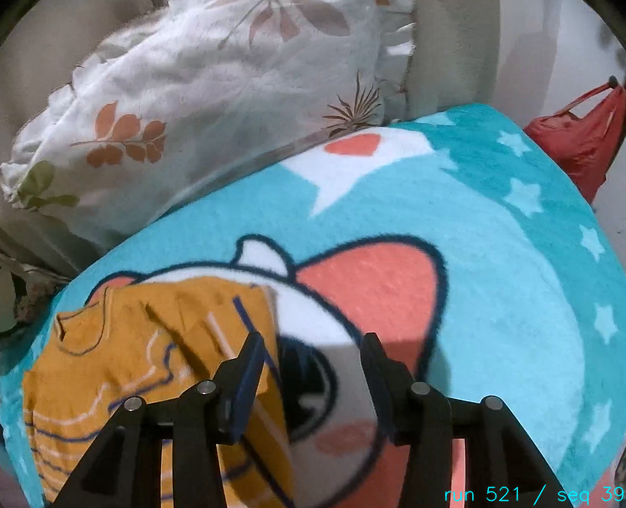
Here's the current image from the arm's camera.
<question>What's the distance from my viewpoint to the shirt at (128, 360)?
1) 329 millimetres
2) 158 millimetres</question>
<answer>2)</answer>
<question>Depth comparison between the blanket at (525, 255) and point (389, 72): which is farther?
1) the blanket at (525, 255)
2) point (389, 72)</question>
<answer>2)</answer>
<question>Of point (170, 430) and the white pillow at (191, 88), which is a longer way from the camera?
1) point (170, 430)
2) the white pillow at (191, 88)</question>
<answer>2)</answer>
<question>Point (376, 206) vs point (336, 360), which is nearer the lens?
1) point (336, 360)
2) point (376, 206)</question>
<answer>1)</answer>
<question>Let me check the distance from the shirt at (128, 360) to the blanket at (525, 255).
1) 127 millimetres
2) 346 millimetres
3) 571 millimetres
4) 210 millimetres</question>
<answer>2)</answer>
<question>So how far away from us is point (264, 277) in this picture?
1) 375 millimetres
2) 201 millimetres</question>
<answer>2)</answer>
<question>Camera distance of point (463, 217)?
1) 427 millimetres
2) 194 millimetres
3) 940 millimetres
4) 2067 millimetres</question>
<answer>2)</answer>
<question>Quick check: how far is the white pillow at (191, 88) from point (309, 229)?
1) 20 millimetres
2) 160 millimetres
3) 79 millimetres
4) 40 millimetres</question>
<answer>2)</answer>
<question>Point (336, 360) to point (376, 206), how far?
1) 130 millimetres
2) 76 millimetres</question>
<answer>1)</answer>
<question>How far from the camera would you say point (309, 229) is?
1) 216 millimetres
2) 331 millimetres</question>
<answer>1)</answer>
